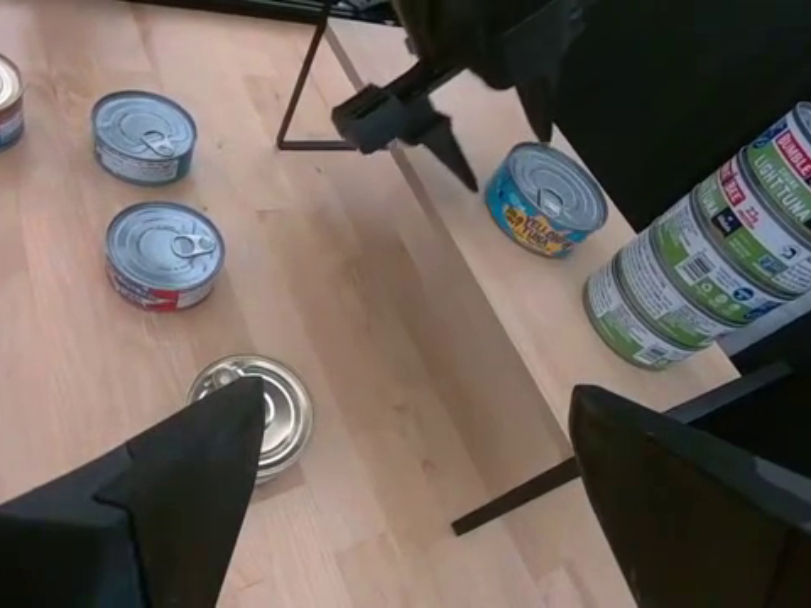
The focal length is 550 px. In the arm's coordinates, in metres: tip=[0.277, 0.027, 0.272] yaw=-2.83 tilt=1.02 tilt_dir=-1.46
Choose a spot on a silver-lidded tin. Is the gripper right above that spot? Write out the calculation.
Silver-lidded tin: at (289, 407)
Spot straight below the gripper: (240, 600)
Offset right in the picture ≈ 0.012 m
Offset up in the picture ≈ 0.113 m
Picture right, in the arm's axes = (cos(yaw), sin(yaw)) = (cos(-2.83), sin(-2.83)) = (-0.952, -0.307)
Picture up, in the arm's axes = (-sin(yaw), cos(yaw)) = (0.307, -0.952)
Move = offset right × picture right + offset up × picture up = 0.012 × (-0.952, -0.307) + 0.113 × (0.307, -0.952) = (0.023, -0.111) m
Goal = tip + move = (0.277, 0.027) + (0.023, -0.111) = (0.300, -0.084) m
Distance to move = √(0.023² + (-0.111)²) = 0.113 m
Lined up (within 0.02 m)? 0.113 ≥ 0.02, so no
